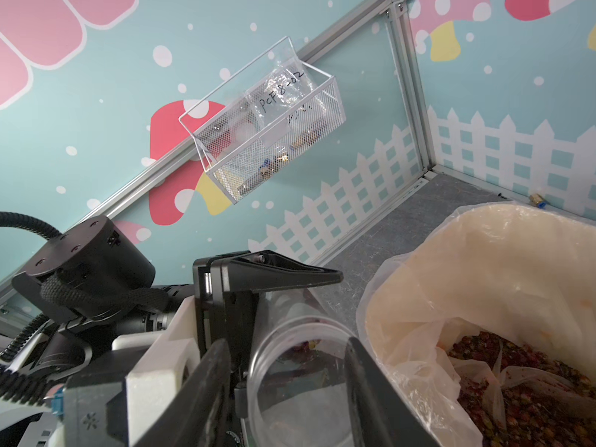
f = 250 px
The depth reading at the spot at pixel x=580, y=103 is 386 mm.
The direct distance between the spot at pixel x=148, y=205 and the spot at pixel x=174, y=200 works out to 52 mm.
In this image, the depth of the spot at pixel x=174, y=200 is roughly 541 mm.
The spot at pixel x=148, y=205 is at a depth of 523 mm.
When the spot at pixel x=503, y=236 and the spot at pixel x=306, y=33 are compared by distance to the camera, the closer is the spot at pixel x=503, y=236.
